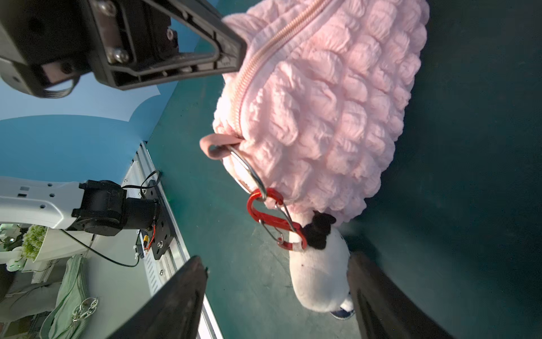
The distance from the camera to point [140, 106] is 64.4 cm.
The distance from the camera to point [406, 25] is 14.3 cm.
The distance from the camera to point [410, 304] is 6.1 cm.
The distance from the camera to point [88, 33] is 9.8 cm.
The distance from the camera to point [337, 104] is 12.2 cm.
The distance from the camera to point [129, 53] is 10.8 cm.
